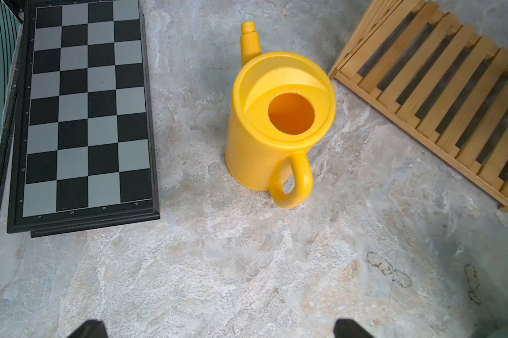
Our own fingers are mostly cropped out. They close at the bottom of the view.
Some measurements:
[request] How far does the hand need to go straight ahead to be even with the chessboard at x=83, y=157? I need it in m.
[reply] The chessboard at x=83, y=157: 0.209 m.
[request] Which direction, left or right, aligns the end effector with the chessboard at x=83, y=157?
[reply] Left, no doubt.
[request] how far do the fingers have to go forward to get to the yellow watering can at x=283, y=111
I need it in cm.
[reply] Still 17.9 cm.
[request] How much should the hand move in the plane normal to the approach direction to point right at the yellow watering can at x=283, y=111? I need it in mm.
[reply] The gripper should go 63 mm right and 53 mm up.
